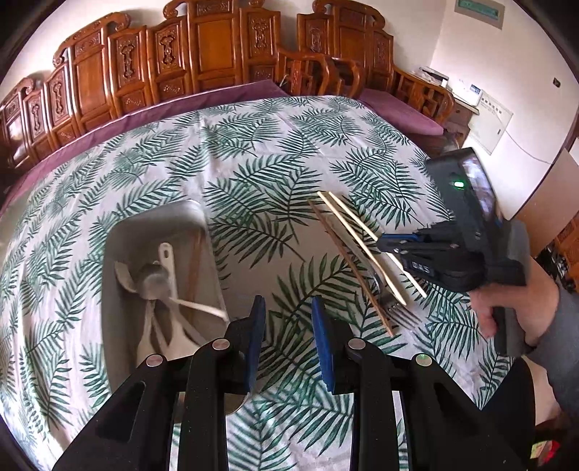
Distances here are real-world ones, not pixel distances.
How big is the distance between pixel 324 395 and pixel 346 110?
2.134 feet

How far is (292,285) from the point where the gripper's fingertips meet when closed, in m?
0.104

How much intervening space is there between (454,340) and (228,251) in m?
0.303

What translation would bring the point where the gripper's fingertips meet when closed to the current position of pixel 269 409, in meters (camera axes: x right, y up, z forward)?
(-0.017, -0.112, 0.031)

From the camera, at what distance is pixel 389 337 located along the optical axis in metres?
0.208

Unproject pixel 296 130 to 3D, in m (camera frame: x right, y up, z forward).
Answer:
(0.015, 0.245, 0.426)

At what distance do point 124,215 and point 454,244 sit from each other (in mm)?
418

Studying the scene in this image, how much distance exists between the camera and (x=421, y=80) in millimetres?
883

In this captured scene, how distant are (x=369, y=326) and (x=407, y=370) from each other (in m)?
0.162

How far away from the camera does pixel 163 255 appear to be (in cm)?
22.2

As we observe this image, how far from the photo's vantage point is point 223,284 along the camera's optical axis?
228 millimetres

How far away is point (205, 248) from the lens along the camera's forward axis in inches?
9.67

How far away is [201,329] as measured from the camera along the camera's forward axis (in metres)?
0.198

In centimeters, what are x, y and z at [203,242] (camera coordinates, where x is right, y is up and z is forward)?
(-10.1, 0.5, 24.9)

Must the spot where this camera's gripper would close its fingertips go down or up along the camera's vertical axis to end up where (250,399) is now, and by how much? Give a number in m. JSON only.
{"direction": "down", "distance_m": 0.103}

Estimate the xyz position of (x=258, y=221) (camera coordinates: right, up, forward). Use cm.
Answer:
(-3.9, 3.1, 27.9)

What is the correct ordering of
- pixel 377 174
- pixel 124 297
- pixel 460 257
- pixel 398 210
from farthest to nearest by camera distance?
pixel 377 174 > pixel 398 210 > pixel 124 297 > pixel 460 257

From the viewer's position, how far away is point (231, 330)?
0.308 ft

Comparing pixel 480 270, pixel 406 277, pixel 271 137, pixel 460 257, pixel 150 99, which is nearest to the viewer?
pixel 480 270

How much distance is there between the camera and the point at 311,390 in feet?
0.575

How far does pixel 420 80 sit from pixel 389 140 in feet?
3.382

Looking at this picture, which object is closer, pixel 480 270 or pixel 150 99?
pixel 480 270

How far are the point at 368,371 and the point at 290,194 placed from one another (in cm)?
27.6

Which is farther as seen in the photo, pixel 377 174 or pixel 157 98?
pixel 157 98

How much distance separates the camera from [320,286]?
0.776 ft

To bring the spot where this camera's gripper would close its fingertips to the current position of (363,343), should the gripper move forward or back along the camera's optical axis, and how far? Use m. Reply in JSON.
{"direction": "back", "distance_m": 0.055}

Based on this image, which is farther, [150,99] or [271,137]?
[150,99]
